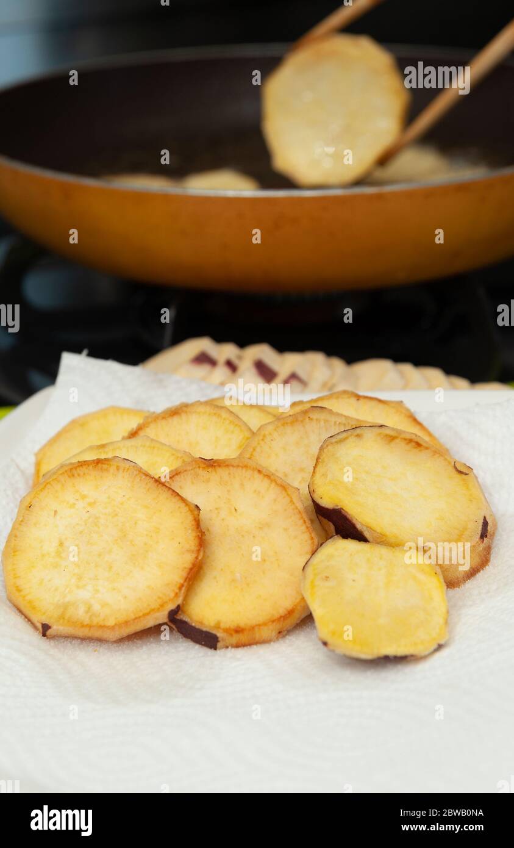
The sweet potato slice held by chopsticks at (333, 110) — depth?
~25 inches

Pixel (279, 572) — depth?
~14 inches

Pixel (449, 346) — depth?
~22 inches

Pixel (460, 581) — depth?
~14 inches

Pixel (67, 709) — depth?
~13 inches

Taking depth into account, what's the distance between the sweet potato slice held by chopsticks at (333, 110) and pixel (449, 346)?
~5 inches

